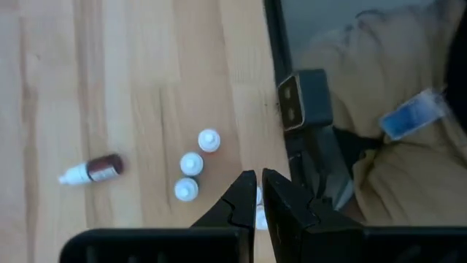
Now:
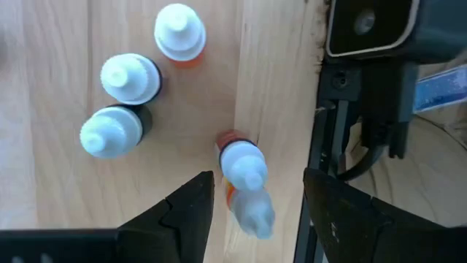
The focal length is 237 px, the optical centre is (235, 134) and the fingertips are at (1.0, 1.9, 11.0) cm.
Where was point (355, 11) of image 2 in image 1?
[287, 109]
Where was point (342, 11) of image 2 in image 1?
[283, 108]
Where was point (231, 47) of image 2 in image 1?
[233, 138]
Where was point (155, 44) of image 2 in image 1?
[198, 147]
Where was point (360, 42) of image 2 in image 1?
[292, 123]
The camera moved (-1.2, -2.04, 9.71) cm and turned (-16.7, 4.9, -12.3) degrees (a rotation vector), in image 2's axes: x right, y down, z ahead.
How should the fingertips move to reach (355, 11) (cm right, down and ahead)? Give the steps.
Match in image 1: (287, 109)
Lens distortion: small
With the camera's turn undone = (287, 109) rotated by (16.7, -4.9, 12.3) degrees = (281, 47)
Shift in x = 281 - 355 = -74 px
Pixels from centre = 281 - 235 = 46 px
Depth = (focal length * move right - pixels from centre * move ahead) / shift = (237 * (-1.2) - 46 * 9.71) / (-74) = (-284.4 - 446.66) / (-74) = -731.06 / (-74) = 9.9 cm
Right of the camera = (x - centre x) * depth / focal length = (355 - 235) * 9.9 / 237 = 5.0 cm
Down from the camera = (y - centre y) * depth / focal length = (11 - 134) * 9.9 / 237 = -5.1 cm
Offset = (right, down, depth) - fingertips = (5.0, -5.1, 9.9) - (1.0, 1.9, 11.0) = (4.0, -7.0, -1.1) cm
Would the fingertips close on that exact spot? no
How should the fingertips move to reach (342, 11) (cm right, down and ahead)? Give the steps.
Match in image 1: (283, 108)
Lens distortion: small
With the camera's turn undone = (283, 108) rotated by (16.7, -4.9, 12.3) degrees = (277, 45)
Shift in x = 277 - 342 = -65 px
Pixels from centre = 277 - 235 = 42 px
Depth = (focal length * move right - pixels from centre * move ahead) / shift = (237 * (-1.2) - 42 * 9.71) / (-65) = (-284.4 - 407.82) / (-65) = -692.22 / (-65) = 10.6 cm
Right of the camera = (x - centre x) * depth / focal length = (342 - 235) * 10.6 / 237 = 4.8 cm
Down from the camera = (y - centre y) * depth / focal length = (11 - 134) * 10.6 / 237 = -5.5 cm
Offset = (right, down, depth) - fingertips = (4.8, -5.5, 10.6) - (1.0, 1.9, 11.0) = (3.8, -7.4, -0.4) cm
Would the fingertips close on that exact spot? no
